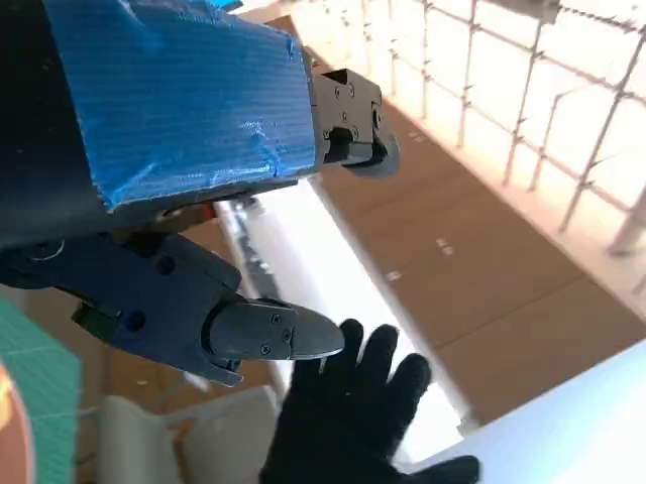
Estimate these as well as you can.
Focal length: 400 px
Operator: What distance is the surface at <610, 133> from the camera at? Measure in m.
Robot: 2.39 metres from the camera.
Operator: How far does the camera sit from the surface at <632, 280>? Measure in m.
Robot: The surface at <632, 280> sits about 2.20 metres away.
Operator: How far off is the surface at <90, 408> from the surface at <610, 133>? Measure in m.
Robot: About 2.98 metres, straight-line.
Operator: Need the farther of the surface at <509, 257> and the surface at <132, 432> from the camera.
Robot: I'd go with the surface at <509, 257>.
